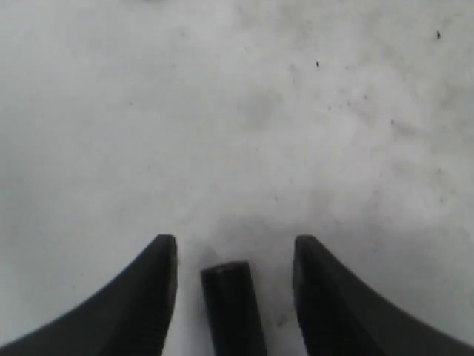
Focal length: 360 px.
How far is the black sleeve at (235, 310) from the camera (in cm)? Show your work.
True span ~ 1.9 cm
Edge pixels: (206, 317), (257, 306)
Apparent span = sqrt((257 - 206)**2 + (317 - 306)**2) = 52 px
Depth = focal length * true span / apparent span = 360 * 1.9 / 52 = 13.2 cm
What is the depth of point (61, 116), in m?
0.164
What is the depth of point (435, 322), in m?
0.128
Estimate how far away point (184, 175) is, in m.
0.150
